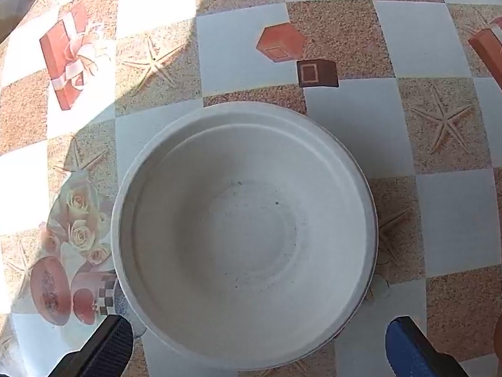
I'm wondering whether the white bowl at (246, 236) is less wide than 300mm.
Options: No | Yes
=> Yes
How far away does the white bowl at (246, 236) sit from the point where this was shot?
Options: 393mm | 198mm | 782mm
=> 198mm
